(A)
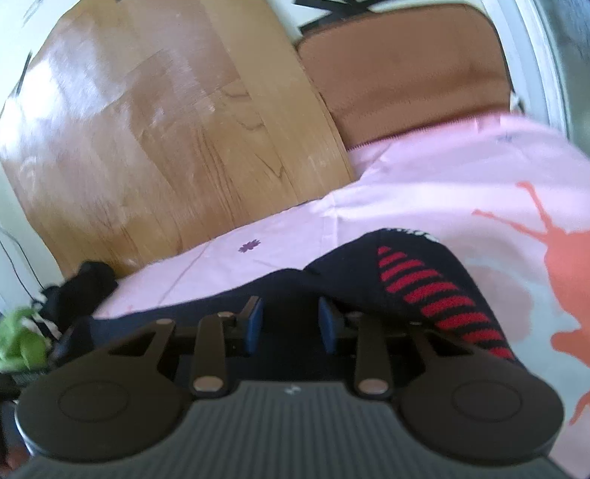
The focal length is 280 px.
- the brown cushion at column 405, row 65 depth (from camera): 300 mm
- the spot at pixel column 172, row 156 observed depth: 409 mm
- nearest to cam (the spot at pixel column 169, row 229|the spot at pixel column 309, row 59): the spot at pixel column 309, row 59
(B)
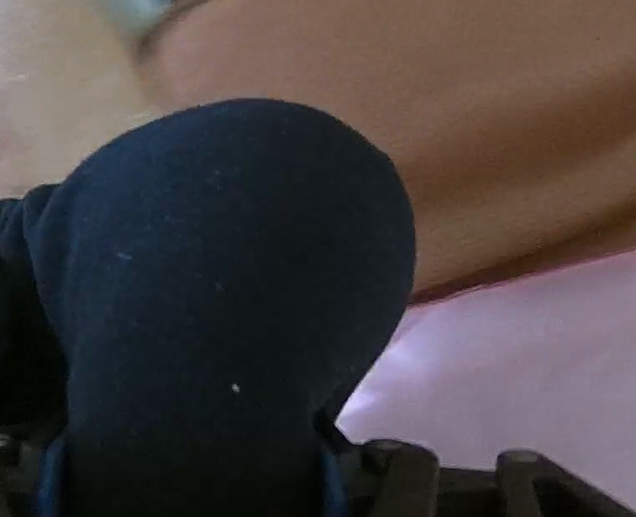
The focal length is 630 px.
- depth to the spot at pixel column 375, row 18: 245 mm
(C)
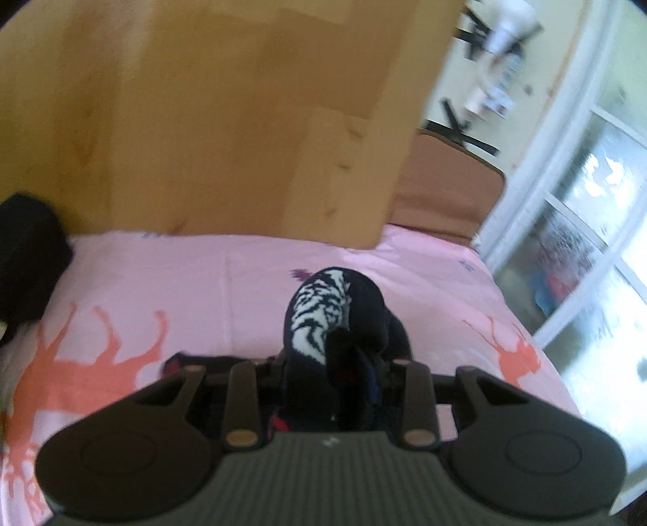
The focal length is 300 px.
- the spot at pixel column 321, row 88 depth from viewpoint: 347 mm
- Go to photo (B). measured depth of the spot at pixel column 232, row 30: 249 mm
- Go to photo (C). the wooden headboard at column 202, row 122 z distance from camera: 321 mm
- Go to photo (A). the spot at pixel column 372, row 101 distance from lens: 335 mm
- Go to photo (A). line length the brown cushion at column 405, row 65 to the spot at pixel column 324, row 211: 235 mm
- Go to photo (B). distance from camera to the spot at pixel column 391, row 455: 94 mm
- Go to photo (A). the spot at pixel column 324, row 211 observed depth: 352 mm
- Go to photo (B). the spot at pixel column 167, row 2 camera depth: 246 mm
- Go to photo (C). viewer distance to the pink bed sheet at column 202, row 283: 343 mm
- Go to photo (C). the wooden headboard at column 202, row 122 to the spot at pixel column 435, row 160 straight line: 388 mm
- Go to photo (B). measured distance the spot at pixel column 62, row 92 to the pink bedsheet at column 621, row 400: 287 mm
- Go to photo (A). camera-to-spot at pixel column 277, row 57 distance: 313 mm
